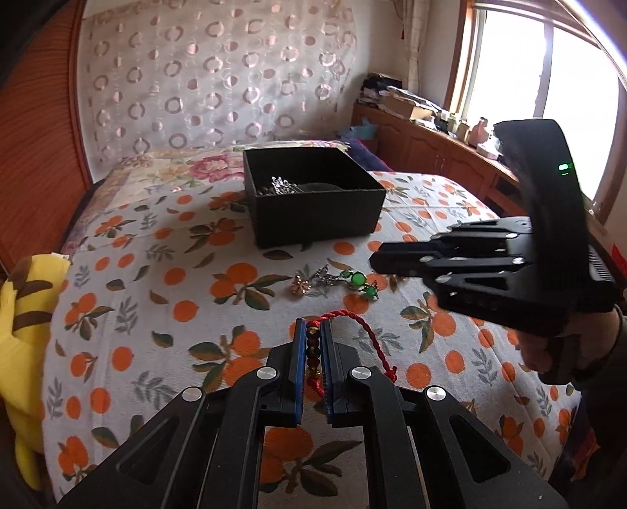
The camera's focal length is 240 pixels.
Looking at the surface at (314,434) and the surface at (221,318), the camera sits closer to the surface at (314,434).
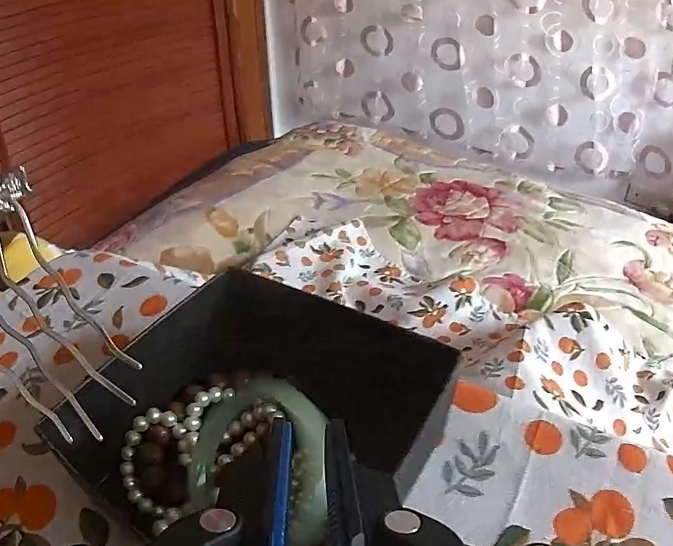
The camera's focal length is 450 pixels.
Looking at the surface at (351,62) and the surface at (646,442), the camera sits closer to the surface at (646,442).
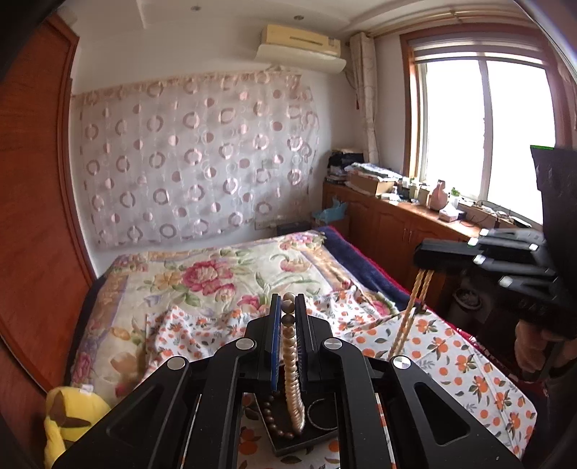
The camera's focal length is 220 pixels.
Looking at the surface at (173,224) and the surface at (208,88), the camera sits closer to the surface at (208,88).
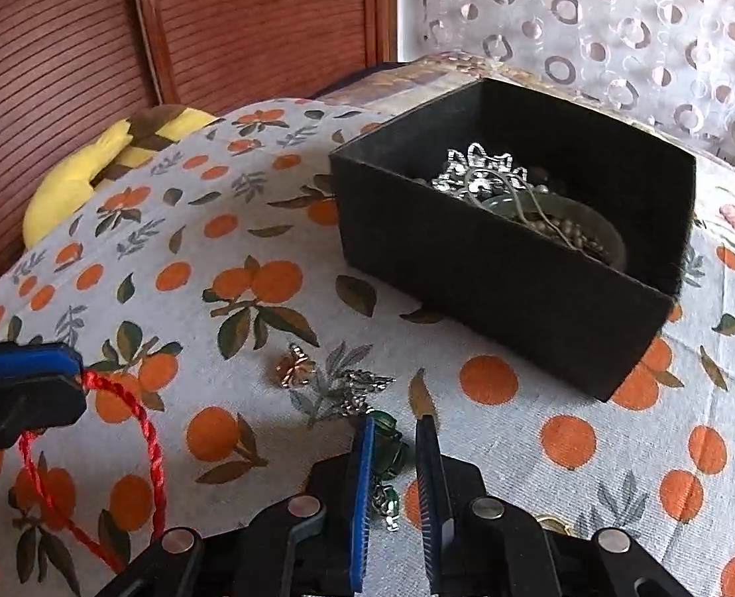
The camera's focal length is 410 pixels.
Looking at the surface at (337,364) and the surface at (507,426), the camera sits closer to the surface at (507,426).
